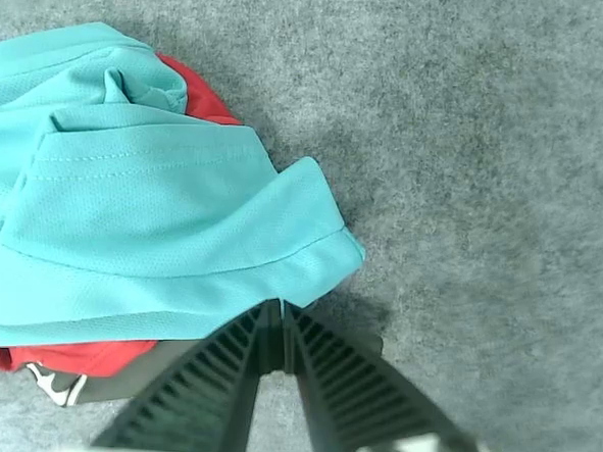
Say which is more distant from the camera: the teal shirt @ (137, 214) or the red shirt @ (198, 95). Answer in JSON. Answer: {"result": "red shirt"}
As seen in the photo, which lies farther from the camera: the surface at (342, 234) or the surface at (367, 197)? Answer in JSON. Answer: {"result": "surface at (367, 197)"}
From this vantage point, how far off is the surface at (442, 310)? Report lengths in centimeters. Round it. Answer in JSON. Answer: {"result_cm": 26}
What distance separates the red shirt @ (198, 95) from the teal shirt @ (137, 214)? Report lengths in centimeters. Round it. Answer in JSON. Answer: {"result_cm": 8}
